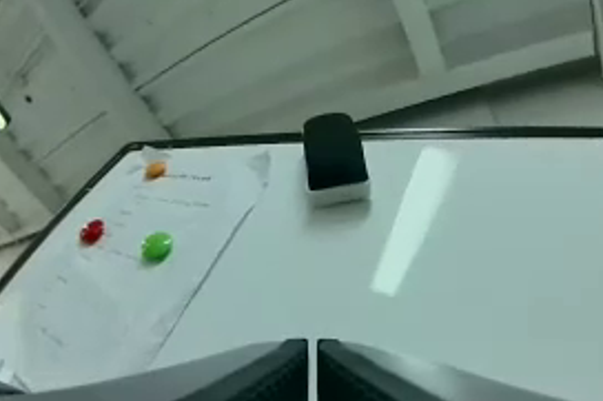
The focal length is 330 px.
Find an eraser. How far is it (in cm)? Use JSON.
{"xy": [335, 153], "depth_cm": 28.7}
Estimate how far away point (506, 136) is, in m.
0.323
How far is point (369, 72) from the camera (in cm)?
150.1
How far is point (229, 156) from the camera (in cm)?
39.1
